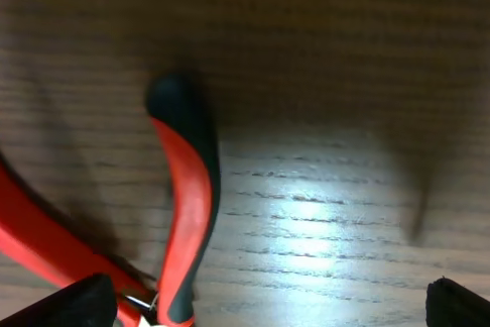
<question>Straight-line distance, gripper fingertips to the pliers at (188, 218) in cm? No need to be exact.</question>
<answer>3</answer>
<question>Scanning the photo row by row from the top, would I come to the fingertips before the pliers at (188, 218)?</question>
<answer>no</answer>
